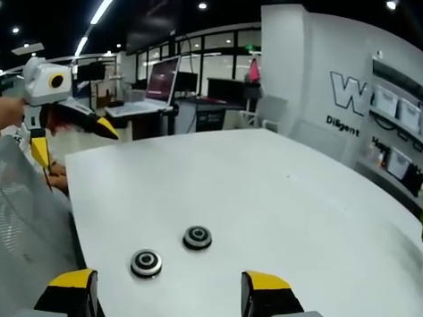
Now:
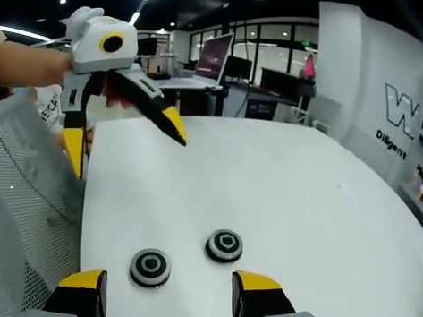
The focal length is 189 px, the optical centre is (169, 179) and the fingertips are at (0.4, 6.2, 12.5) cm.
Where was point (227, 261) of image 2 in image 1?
[201, 248]
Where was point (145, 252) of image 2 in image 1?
[140, 252]
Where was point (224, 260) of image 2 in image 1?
[199, 247]
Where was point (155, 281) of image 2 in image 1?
[151, 271]
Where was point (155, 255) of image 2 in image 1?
[148, 253]
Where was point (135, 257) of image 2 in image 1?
[133, 256]
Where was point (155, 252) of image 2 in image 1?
[148, 251]
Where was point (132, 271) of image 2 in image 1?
[133, 267]
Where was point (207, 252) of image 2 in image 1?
[185, 244]
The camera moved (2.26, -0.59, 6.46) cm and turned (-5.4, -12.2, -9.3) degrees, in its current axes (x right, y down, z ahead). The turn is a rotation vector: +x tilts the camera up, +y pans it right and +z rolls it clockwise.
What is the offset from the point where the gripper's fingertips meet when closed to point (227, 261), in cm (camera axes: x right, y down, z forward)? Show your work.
Same point in image 1: (201, 248)
Lens distortion: too large to triangulate
Depth by eye: about 19.4 cm
Right of the camera: about 6.6 cm
Down from the camera: about 9.3 cm
Offset = (right, down, depth) - fingertips = (6.6, 9.3, 19.4) - (0.4, 6.2, 12.5) = (6.2, 3.1, 6.9) cm
Between the fingers? no
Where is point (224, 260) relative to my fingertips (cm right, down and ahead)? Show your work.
Same point in image 1: (199, 247)
Lens distortion: too large to triangulate
Depth by eye: about 19.4 cm
Right of the camera: about 6.3 cm
Down from the camera: about 9.1 cm
Offset = (right, down, depth) - fingertips = (6.3, 9.1, 19.4) - (0.4, 6.2, 12.5) = (5.9, 2.9, 6.9) cm
Between the fingers? no
